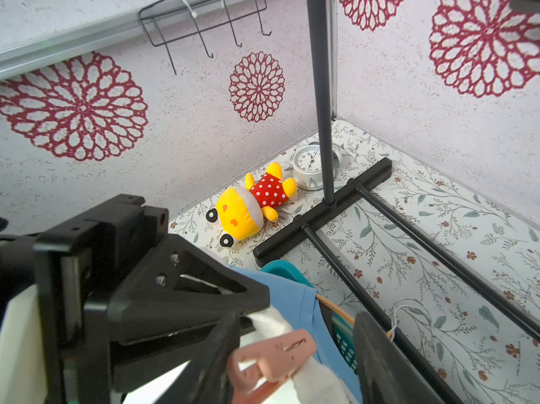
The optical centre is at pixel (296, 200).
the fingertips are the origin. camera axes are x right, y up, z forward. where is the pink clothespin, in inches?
(-0.3, -0.8, 0.6)
